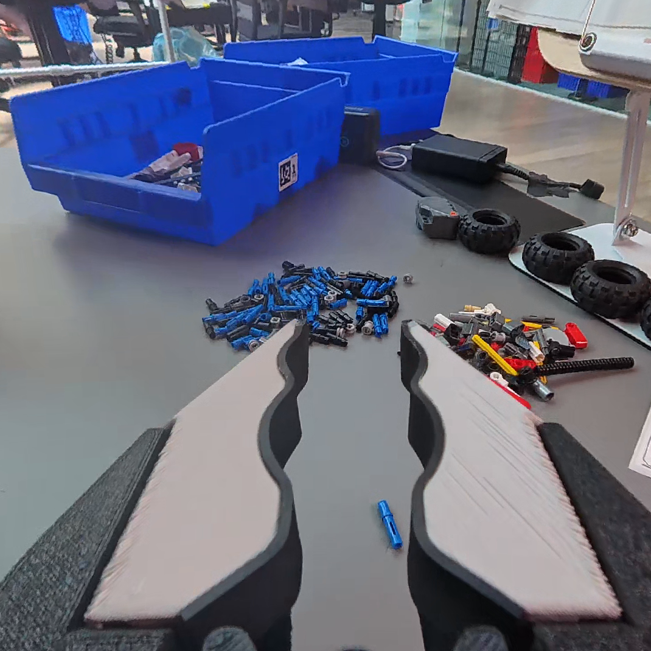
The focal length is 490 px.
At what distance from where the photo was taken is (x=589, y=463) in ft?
0.26

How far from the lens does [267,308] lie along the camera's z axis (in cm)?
37.1

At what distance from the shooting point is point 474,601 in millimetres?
62

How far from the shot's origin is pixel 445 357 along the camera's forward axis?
4.48 inches

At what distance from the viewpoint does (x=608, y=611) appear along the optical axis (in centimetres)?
5.7

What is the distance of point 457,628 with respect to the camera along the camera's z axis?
0.07 m

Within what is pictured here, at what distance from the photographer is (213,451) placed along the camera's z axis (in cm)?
8.8

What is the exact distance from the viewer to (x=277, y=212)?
0.53 metres

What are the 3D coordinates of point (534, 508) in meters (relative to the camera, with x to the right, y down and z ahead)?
(0.034, 0.030, 0.072)

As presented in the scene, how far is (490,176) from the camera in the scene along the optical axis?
61.4 centimetres
